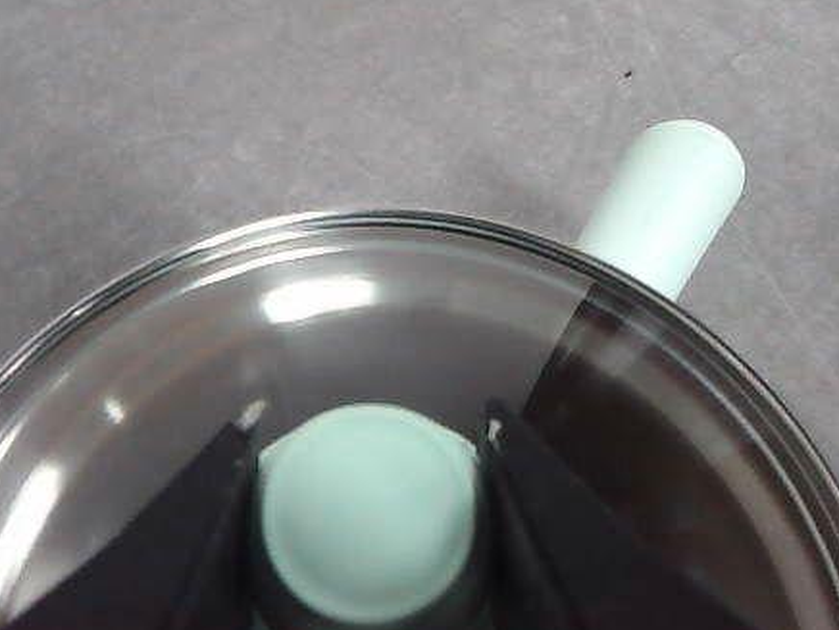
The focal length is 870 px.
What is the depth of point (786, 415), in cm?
15.8
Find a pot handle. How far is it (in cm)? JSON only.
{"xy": [664, 203], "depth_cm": 22.7}
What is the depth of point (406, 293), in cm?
18.1
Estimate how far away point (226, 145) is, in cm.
39.5
